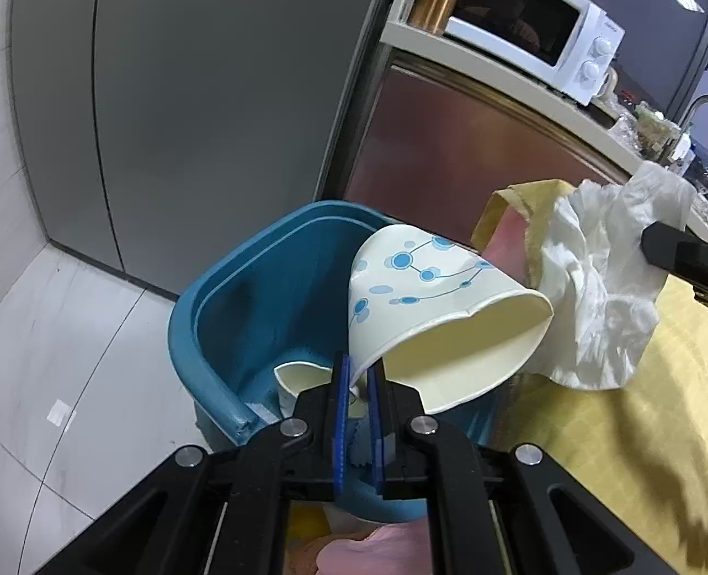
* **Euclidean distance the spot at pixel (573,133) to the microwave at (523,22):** 28.7 centimeters.
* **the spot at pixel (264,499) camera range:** 5.6 centimeters.
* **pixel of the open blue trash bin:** (219,315)
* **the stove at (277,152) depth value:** Not visible.
